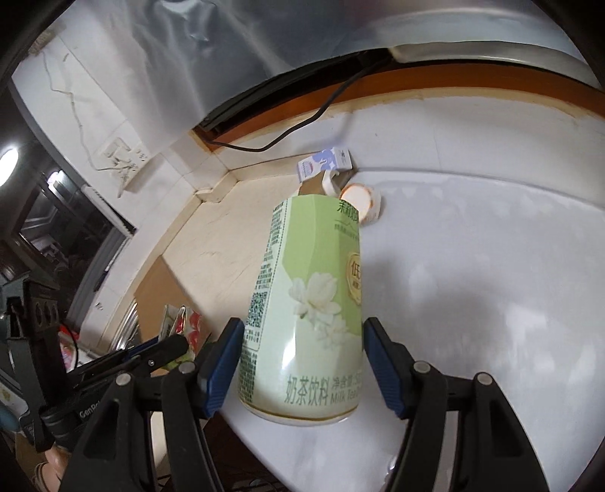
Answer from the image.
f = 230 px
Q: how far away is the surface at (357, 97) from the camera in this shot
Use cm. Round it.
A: Roughly 24 centimeters
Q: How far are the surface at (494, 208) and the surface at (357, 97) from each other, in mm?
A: Roughly 213 millimeters
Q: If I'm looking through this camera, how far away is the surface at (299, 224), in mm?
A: Roughly 107 millimeters
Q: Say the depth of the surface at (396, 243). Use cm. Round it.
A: Roughly 24 centimeters
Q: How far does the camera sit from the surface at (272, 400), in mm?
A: Roughly 79 millimeters
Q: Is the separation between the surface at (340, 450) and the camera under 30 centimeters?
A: Yes
